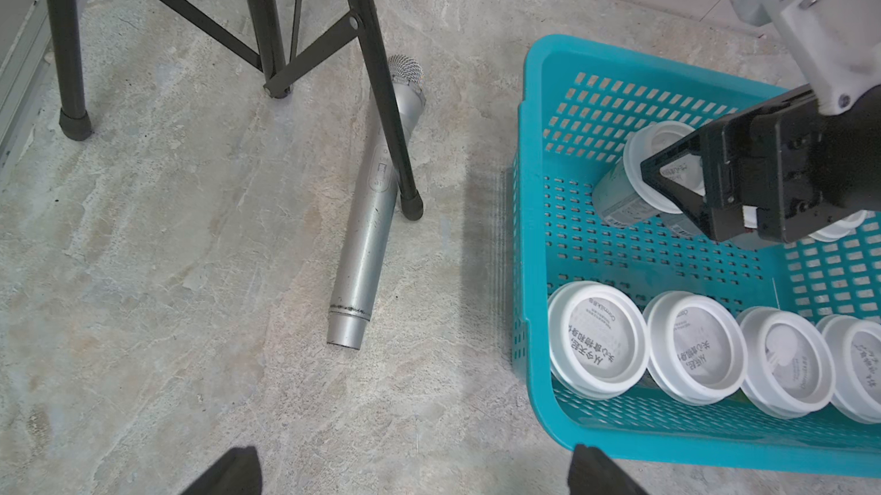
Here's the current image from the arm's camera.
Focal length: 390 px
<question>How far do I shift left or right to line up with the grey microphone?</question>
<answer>1.3 inches left, approximately.</answer>
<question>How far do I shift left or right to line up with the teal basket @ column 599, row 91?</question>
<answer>5.7 inches right, approximately.</answer>
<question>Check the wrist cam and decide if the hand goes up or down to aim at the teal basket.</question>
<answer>Up, in its own frame.</answer>
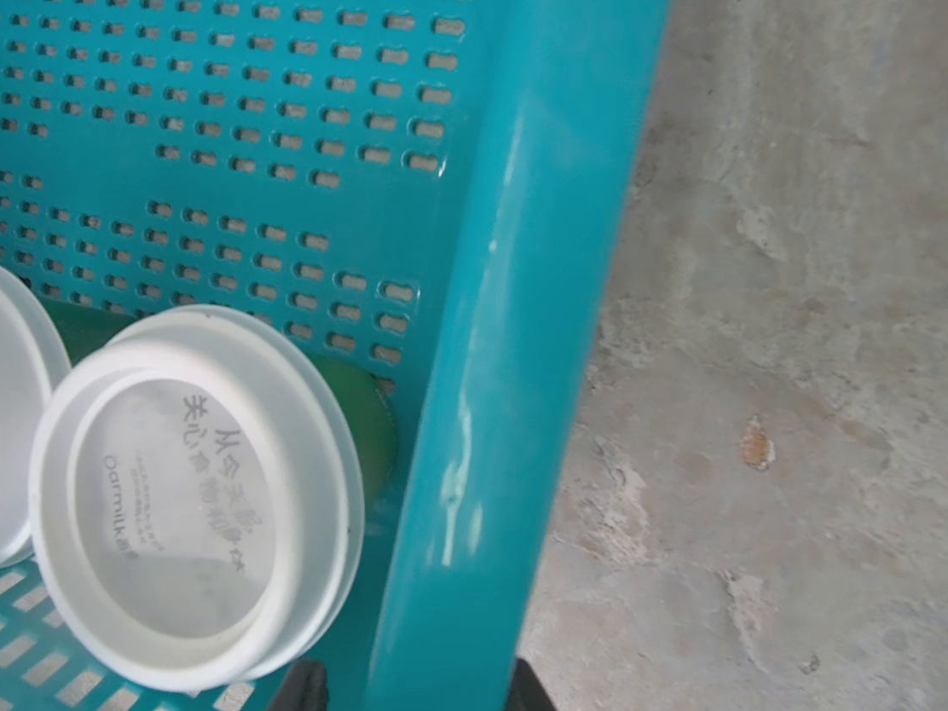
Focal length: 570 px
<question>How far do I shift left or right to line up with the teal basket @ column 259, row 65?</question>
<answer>2.1 inches left, approximately.</answer>
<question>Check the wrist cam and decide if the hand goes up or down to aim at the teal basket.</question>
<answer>Up, in its own frame.</answer>
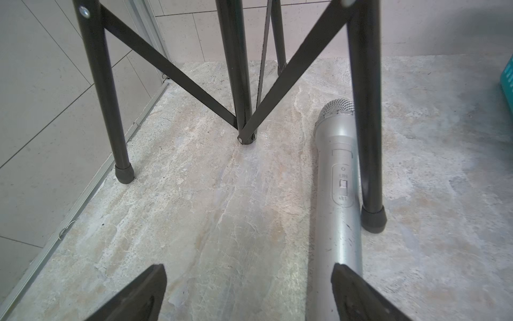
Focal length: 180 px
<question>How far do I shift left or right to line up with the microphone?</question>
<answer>2.6 inches right, approximately.</answer>
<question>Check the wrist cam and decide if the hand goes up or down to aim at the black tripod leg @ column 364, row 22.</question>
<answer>Up, in its own frame.</answer>
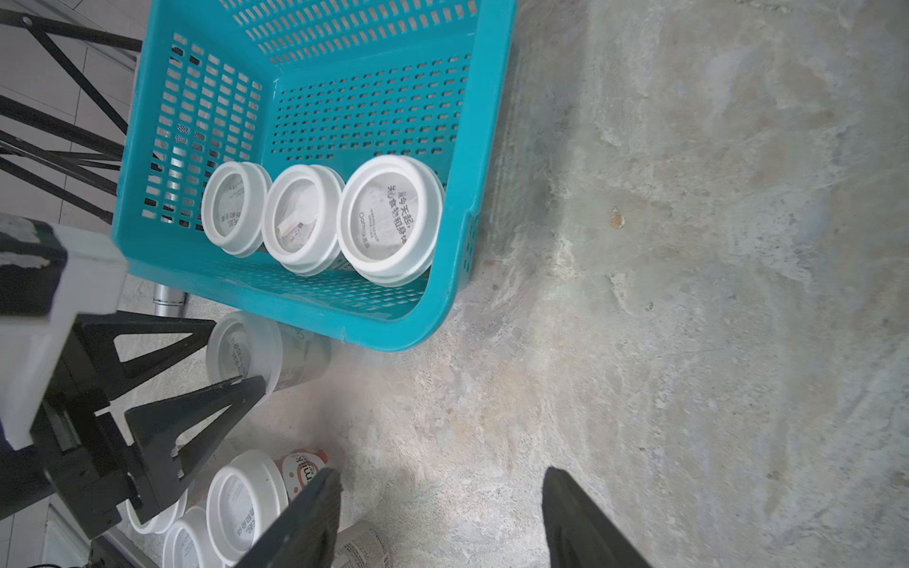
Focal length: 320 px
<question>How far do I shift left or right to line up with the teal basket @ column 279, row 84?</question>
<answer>7.5 inches left, approximately.</answer>
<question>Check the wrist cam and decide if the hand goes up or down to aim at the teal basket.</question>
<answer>Up, in its own frame.</answer>
